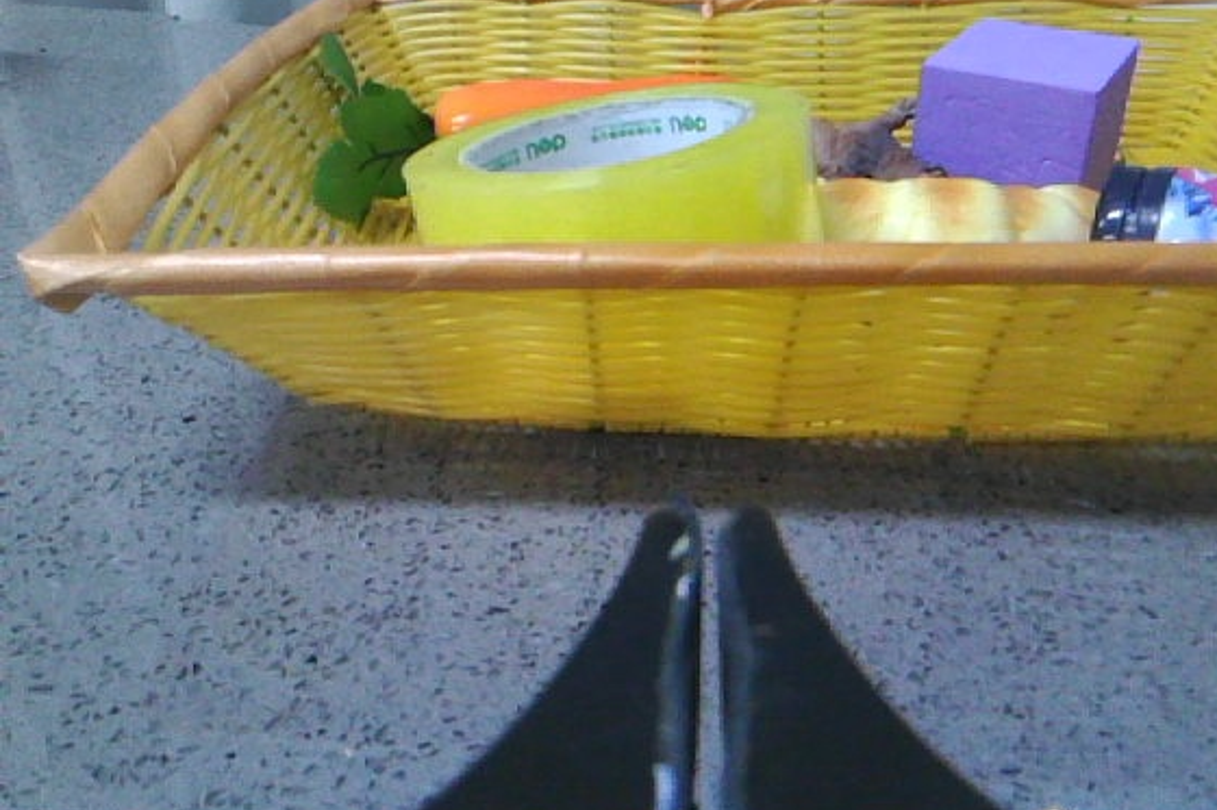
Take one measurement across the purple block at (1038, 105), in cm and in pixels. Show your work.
Actual size ~ 7.4 cm
Endpoints: (919, 85), (1125, 121)
Size in the image = sqrt((1125 - 919)**2 + (121 - 85)**2) = 209 px
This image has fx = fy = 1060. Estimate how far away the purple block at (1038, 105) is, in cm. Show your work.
Distance from the camera = focal length * actual size / size in the image = 1060 * 7.4 / 209 = 37.5 cm
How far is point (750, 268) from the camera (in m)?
0.21
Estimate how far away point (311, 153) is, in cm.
34.8
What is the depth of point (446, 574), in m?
0.23
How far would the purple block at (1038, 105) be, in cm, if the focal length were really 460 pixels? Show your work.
Distance from the camera = focal length * actual size / size in the image = 460 * 7.4 / 209 = 16.3 cm
